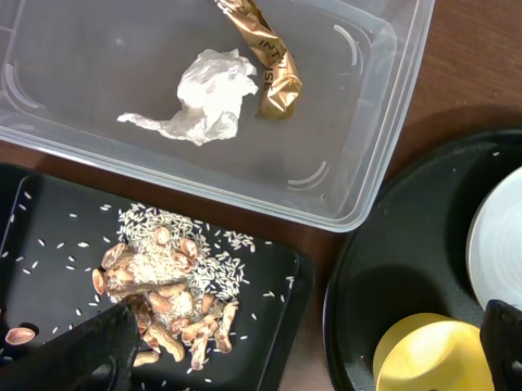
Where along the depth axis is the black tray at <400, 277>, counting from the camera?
Somewhere near 13.7in.
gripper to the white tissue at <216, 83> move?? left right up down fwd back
The move is 2.8in to the left, 1.3in up and 7.9in forward.
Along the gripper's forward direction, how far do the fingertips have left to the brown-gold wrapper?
I'd say 8.9in.
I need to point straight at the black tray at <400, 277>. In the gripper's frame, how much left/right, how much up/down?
Aligning the claw with the black tray at <400, 277> in gripper coordinates takes 3.4in to the right and 6.0in down.
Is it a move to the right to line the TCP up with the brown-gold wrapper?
No
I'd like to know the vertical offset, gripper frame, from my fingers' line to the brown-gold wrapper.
1.2in up relative to the gripper axis.
